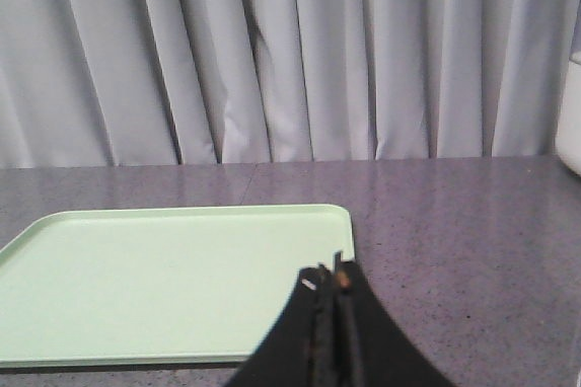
Please estimate how far the tray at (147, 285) lies ahead of the gripper tips along its pointing axis. Report lengths in mm. Number only. -> 314
Find the left/right offset of the tray relative to the tips of the gripper. Report lengths in mm. Number only. Use signs: + is right. -> -173
